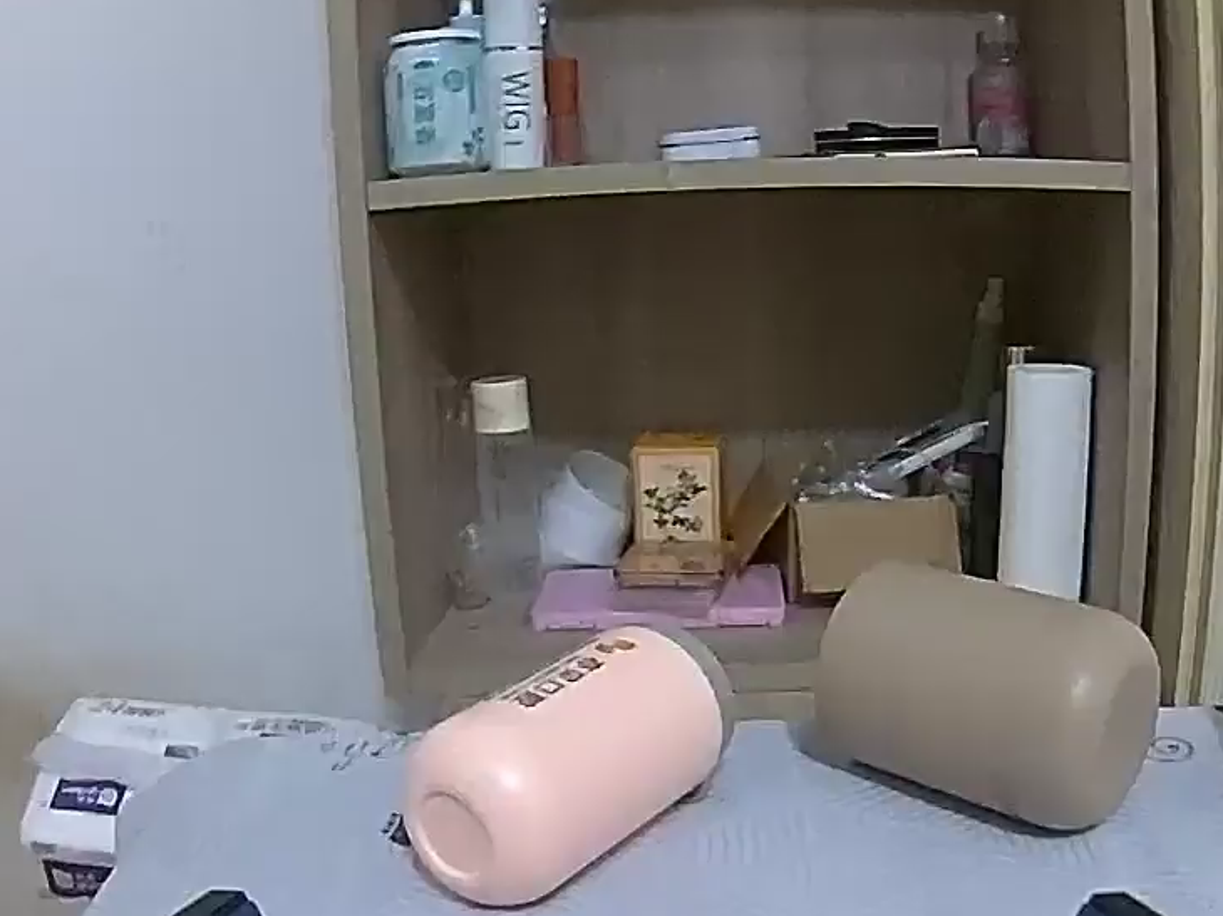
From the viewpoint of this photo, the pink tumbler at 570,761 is 0.370 meters away.
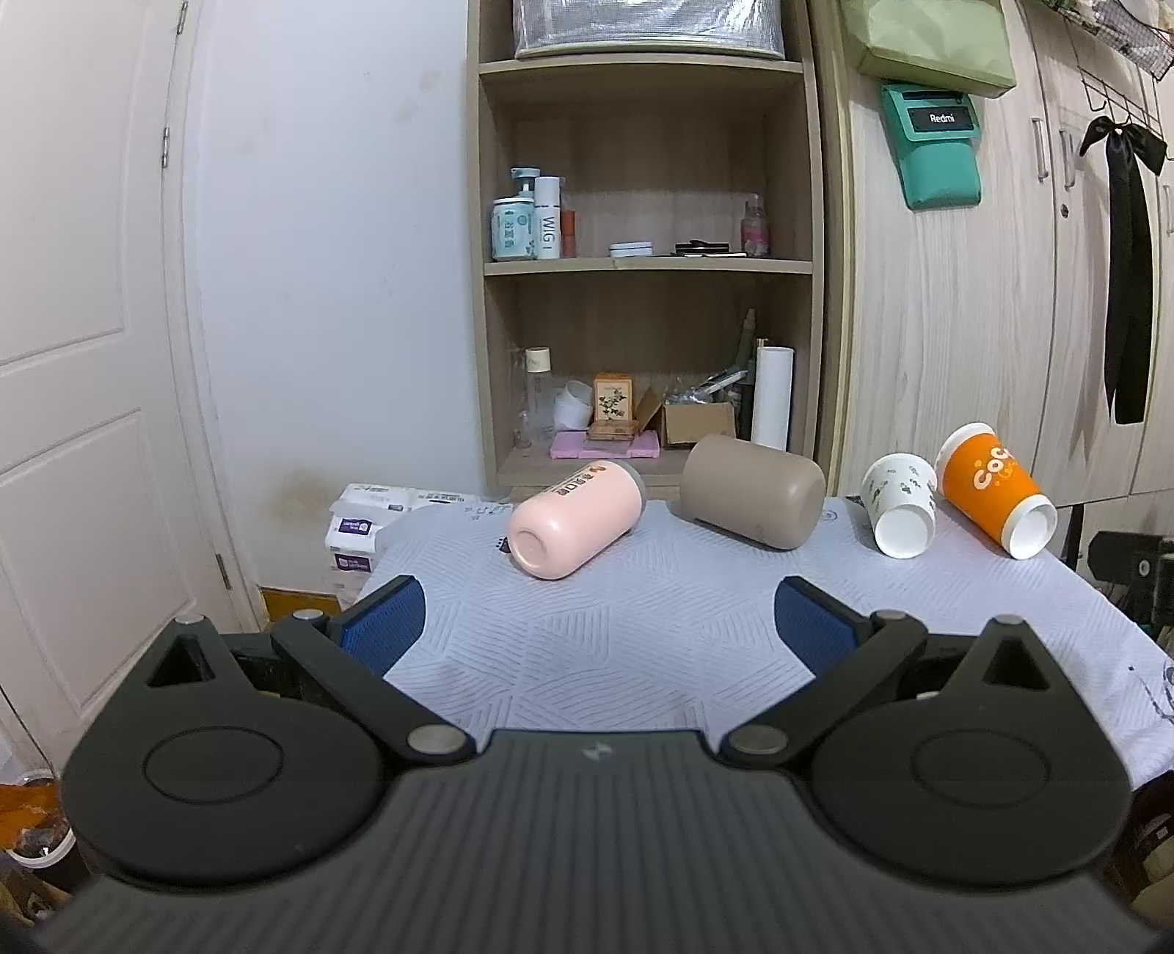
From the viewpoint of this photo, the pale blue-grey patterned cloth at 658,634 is 0.328 meters away.
